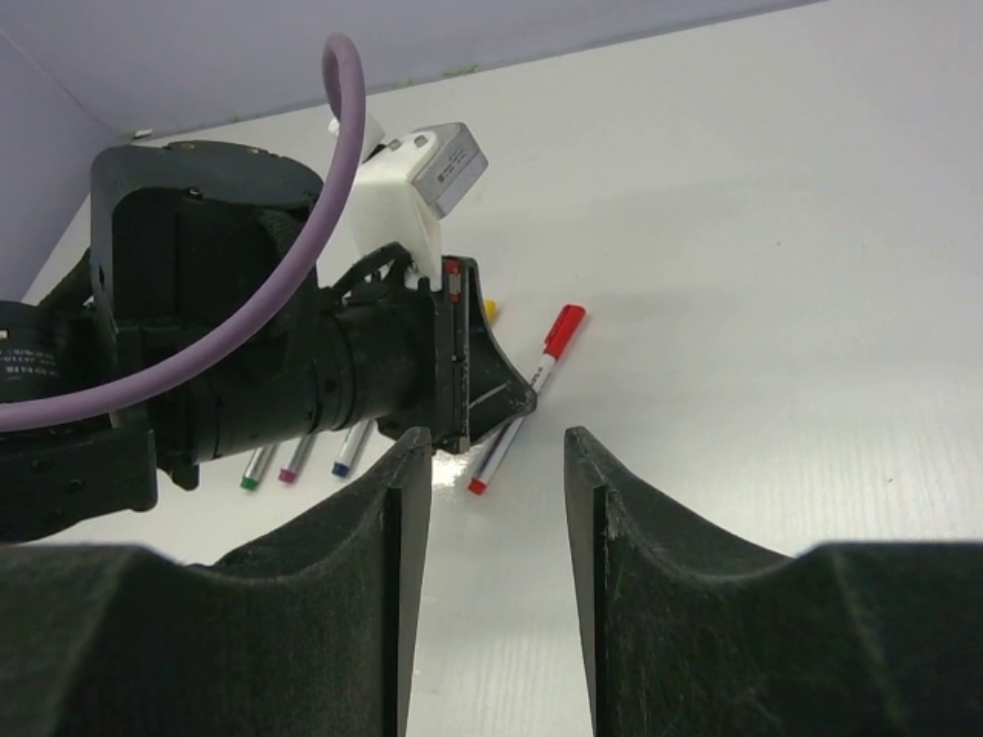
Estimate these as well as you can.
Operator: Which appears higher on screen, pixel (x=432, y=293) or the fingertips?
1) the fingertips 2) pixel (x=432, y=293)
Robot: 2) pixel (x=432, y=293)
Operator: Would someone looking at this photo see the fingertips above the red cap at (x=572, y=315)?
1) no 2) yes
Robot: 1) no
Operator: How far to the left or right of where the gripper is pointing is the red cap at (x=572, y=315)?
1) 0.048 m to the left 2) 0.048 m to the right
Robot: 2) 0.048 m to the right
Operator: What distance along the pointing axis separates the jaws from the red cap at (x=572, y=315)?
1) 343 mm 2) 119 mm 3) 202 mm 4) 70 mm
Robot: 3) 202 mm
